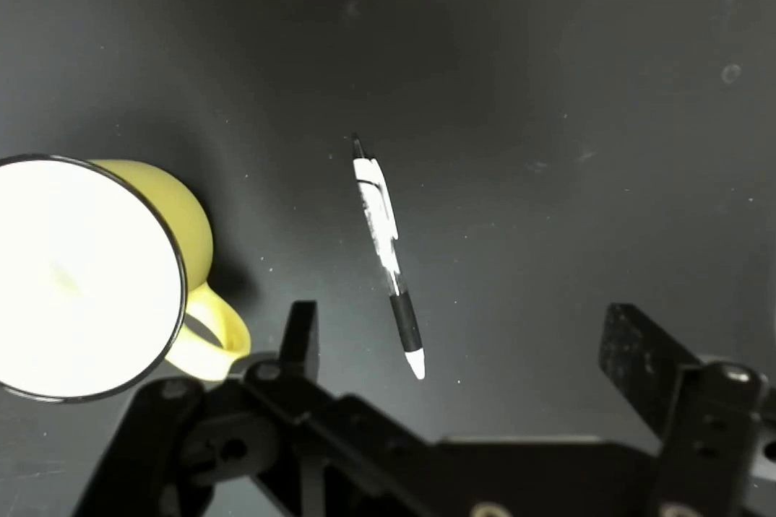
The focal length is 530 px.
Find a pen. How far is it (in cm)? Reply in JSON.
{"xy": [369, 176], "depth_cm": 28.3}
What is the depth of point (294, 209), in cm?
28.6
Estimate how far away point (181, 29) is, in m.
0.261
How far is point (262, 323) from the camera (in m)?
0.299
